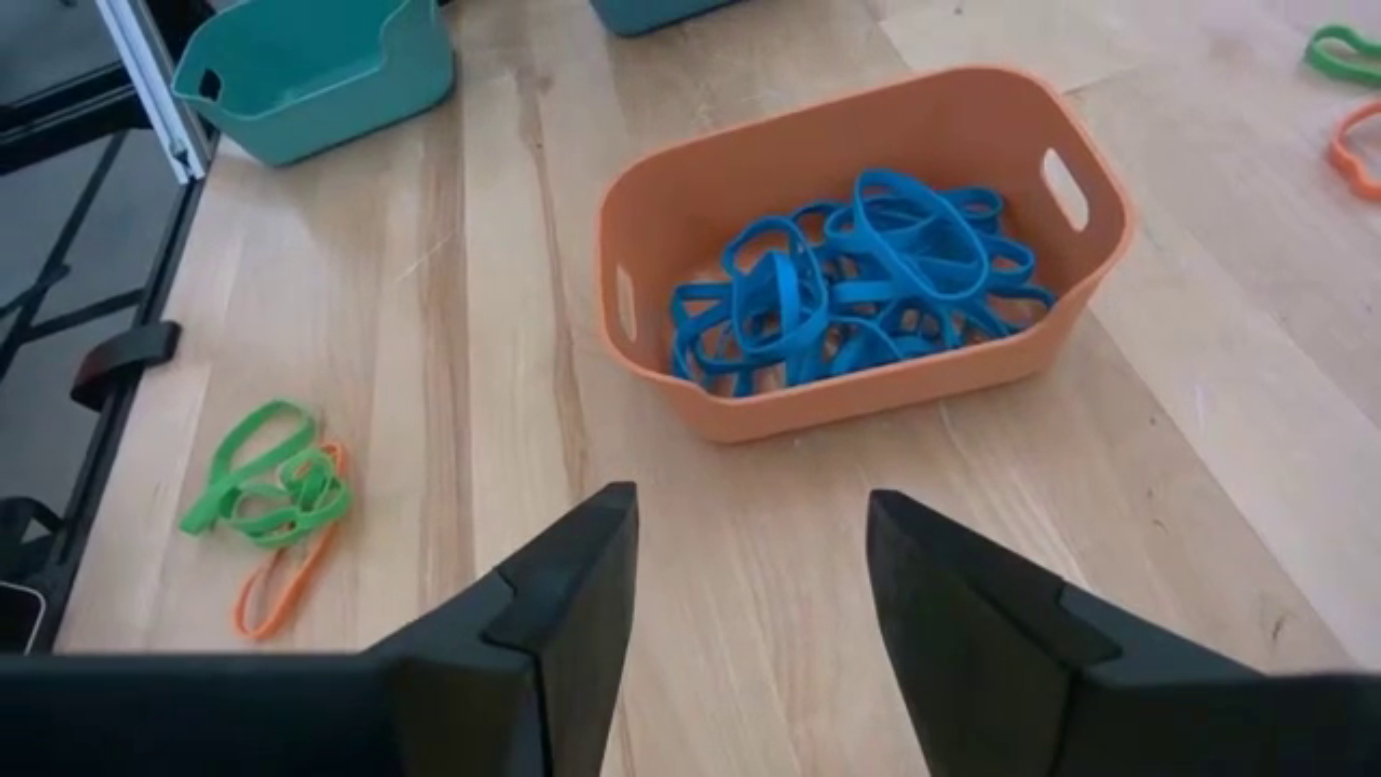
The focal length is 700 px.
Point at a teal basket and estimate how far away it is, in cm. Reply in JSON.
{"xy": [305, 72], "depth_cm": 46.6}
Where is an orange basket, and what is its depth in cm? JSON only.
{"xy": [972, 126], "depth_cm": 24.8}
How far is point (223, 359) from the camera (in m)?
0.346
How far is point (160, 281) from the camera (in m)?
0.398
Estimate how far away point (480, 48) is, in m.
0.452
